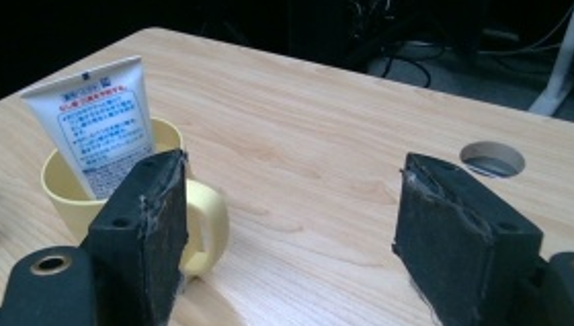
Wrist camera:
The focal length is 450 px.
1. Give me the depth of the tube @ (97, 130). No need to be exact. Answer in a sentence.
In this image, the depth of the tube @ (97, 130) is roughly 231 millimeters.
2. What depth does the camera see pixel (138, 146) at? No need to be exact. Tell me briefly.
The distance from the camera to pixel (138, 146) is 244 millimeters.
3. Estimate the camera's range to pixel (74, 273). No need to be exact. Tell me briefly.
The distance between the lens and pixel (74, 273) is 63 millimeters.
4. Looking at this photo, would you say pixel (318, 99) is nearer to the camera than pixel (89, 101)? Return a boolean.
false
5. Judge whether pixel (419, 263) lies more than 200 millimeters away from the camera. Return a boolean.
false
6. How far away from the viewer does pixel (501, 48) sit? No need to be exact. Tell me briefly.
The camera is separated from pixel (501, 48) by 1902 millimeters.
7. Between the tube @ (97, 130) and pixel (419, 263), how far is it? No need to be exact. Answer in a sentence.
In the real scene, pixel (419, 263) and the tube @ (97, 130) are separated by 191 millimeters, point to point.
8. Is pixel (542, 68) out past 1200 millimeters from the camera? Return a boolean.
true
